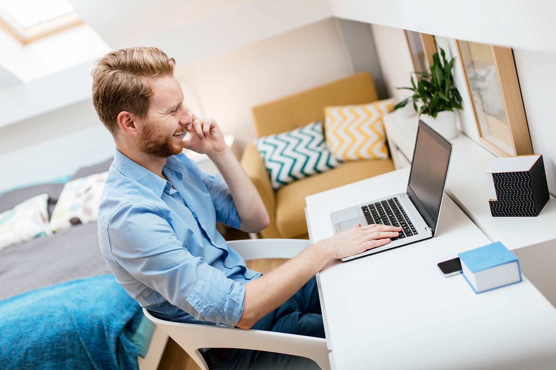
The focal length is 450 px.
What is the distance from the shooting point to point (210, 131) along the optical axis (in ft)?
5.01

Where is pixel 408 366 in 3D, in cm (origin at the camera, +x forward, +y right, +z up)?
(81, 23, -32)

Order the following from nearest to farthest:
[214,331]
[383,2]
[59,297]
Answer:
[214,331] < [383,2] < [59,297]

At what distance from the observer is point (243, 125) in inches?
135

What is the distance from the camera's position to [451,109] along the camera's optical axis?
1804mm

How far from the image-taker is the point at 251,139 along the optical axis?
3.47 m

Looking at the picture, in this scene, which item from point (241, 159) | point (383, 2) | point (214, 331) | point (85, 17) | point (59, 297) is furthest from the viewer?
point (241, 159)

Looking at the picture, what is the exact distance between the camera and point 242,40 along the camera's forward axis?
2.76m

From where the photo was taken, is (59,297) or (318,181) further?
(318,181)

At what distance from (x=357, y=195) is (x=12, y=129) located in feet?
10.0

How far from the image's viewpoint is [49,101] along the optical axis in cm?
306

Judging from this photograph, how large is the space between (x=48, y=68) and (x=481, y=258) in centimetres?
313

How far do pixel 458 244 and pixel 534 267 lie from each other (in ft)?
0.55

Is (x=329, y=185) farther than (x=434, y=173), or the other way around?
(x=329, y=185)

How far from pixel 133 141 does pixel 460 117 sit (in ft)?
4.23

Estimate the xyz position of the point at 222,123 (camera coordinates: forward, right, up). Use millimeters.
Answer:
(3420, -421, 466)

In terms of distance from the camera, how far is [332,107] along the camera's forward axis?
2946mm

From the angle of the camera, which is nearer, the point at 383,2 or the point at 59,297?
the point at 383,2

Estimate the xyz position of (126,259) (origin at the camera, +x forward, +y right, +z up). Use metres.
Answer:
(1.12, -0.37, -0.18)

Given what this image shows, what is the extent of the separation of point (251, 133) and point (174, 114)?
2178 mm

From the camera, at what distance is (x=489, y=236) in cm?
112

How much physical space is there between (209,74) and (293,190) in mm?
1229

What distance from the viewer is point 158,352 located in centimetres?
199
